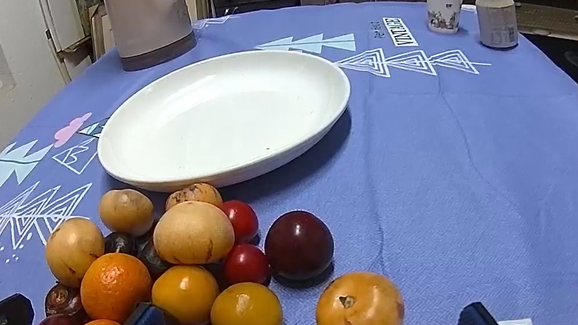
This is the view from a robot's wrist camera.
Which of the orange fruit @ (116,282) or the white plate @ (226,119) is the shorter distance from the camera?
the orange fruit
Would the dark brown fruit @ (300,242) go between two walls 2 centimetres apart?
nope
Checking: how far is the dark brown fruit @ (300,242) from my camera right now? No need to be exact.
20 centimetres
What distance is the pale round fruit @ (194,232) from the camera at? No need to be exact.
19 centimetres
The pale round fruit @ (194,232) is how far from the white plate @ (226,119)? No need to be exact.
21 centimetres
